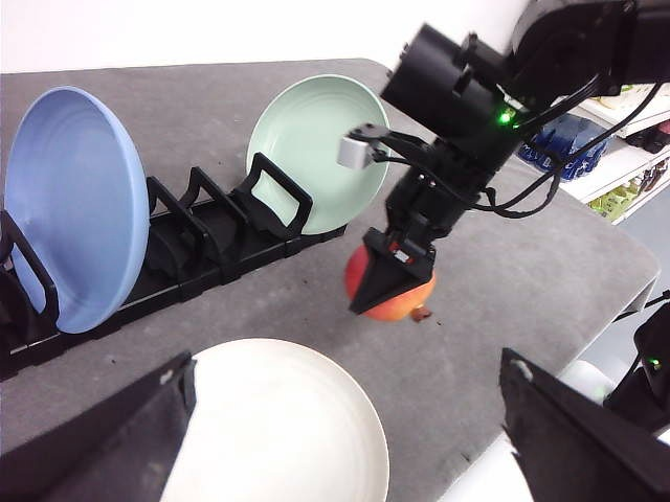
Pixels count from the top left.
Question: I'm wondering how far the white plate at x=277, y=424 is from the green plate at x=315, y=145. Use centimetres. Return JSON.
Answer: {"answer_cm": 34.9}

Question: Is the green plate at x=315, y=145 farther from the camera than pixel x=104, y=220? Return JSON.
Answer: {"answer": true}

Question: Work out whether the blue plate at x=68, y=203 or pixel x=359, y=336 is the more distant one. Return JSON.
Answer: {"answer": "pixel x=359, y=336"}

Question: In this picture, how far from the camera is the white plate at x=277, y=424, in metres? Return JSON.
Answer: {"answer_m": 0.419}

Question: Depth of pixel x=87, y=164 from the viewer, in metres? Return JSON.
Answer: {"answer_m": 0.410}

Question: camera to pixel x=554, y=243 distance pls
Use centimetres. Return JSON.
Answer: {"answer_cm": 78.5}

